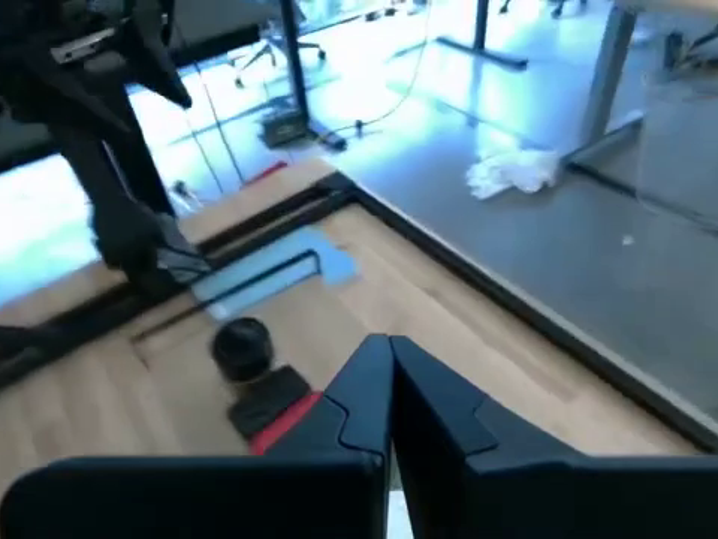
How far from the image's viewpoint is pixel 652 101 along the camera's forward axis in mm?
2598

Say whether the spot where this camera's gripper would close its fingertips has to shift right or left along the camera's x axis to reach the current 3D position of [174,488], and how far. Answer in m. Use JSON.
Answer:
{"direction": "left", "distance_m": 0.021}

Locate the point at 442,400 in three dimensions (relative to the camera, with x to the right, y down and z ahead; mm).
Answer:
(12, 20, 73)

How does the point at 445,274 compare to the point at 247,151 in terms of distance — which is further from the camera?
the point at 247,151

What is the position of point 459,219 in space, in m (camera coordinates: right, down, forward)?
(0.421, -0.210, 2.048)

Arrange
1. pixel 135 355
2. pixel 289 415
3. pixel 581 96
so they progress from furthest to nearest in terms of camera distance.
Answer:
pixel 581 96 > pixel 135 355 > pixel 289 415

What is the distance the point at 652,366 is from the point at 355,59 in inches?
109.77

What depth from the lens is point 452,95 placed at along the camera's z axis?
288.4 centimetres

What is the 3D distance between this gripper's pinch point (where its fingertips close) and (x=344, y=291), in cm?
60.5

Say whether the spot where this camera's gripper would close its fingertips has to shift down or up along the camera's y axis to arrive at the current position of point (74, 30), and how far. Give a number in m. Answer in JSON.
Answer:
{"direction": "up", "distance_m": 0.189}

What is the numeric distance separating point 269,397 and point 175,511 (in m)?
0.312

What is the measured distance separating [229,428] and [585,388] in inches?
15.97

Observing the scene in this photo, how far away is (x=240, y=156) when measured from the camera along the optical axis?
8.425 feet

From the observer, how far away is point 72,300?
29.66 inches

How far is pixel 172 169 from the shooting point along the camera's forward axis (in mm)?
2546

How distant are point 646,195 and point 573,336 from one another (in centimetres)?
175.3

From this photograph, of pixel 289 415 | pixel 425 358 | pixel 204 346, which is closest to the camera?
pixel 425 358

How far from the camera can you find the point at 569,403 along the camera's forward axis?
55.6 cm

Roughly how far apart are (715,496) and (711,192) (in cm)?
245.5

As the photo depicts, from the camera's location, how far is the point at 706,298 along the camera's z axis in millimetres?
1625

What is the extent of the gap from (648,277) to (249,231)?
58.78 inches

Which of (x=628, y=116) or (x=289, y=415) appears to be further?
(x=628, y=116)

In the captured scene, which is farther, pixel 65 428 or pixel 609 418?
pixel 65 428

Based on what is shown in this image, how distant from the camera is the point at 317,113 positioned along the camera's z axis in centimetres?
285.3

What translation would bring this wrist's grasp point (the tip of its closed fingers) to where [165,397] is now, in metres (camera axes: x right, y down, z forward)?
(-0.185, 0.098, 0.328)

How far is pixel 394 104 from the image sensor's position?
2875mm

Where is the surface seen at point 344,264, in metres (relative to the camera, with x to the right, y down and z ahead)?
(-0.022, -0.008, 0.747)
